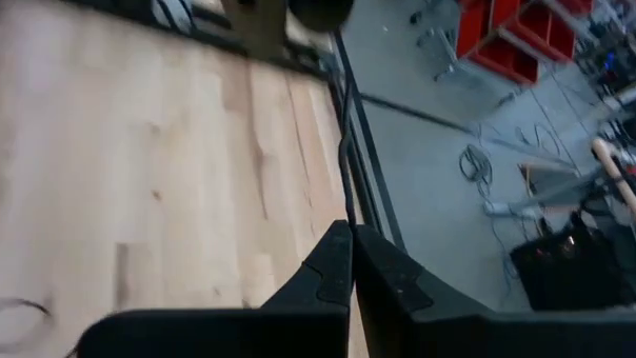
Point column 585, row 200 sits 2213 millimeters from the camera.
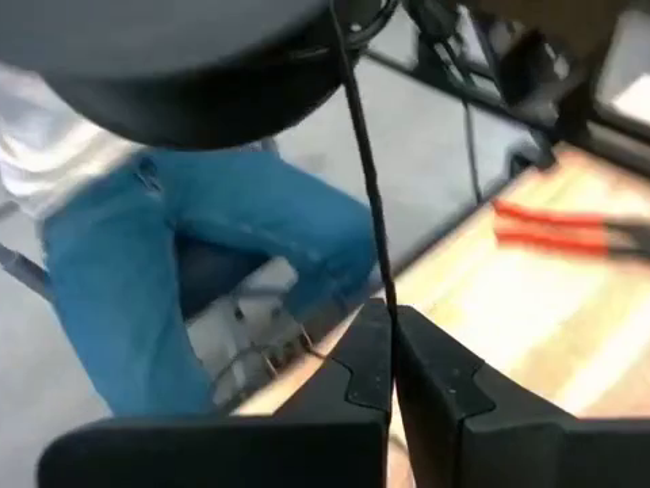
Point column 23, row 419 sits 1318 millimeters from the camera.
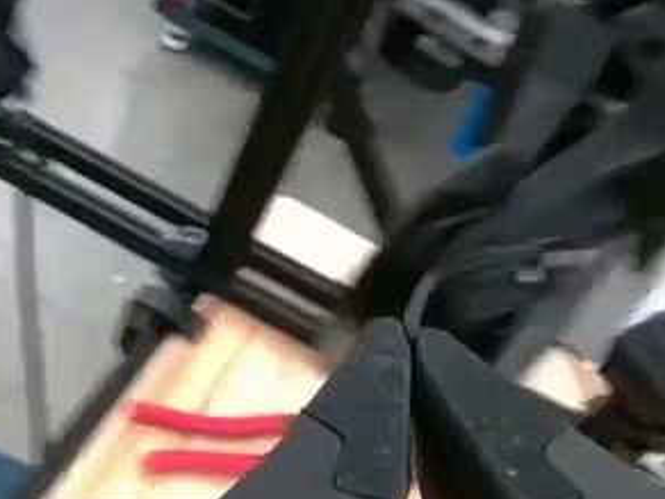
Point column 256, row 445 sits 518 millimeters from the camera.
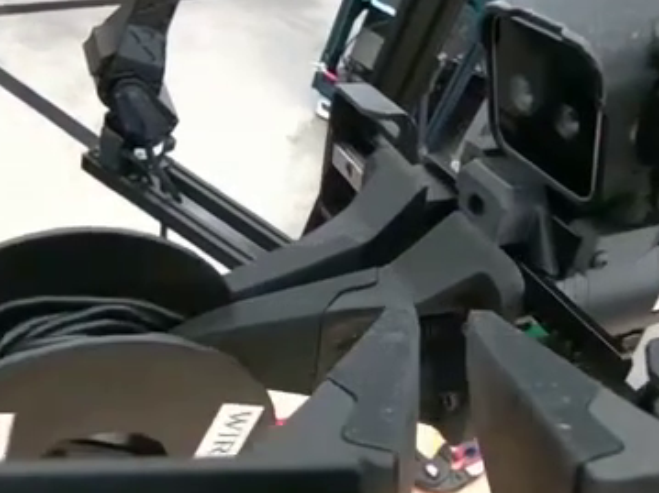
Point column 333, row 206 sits 248 millimeters from the camera.
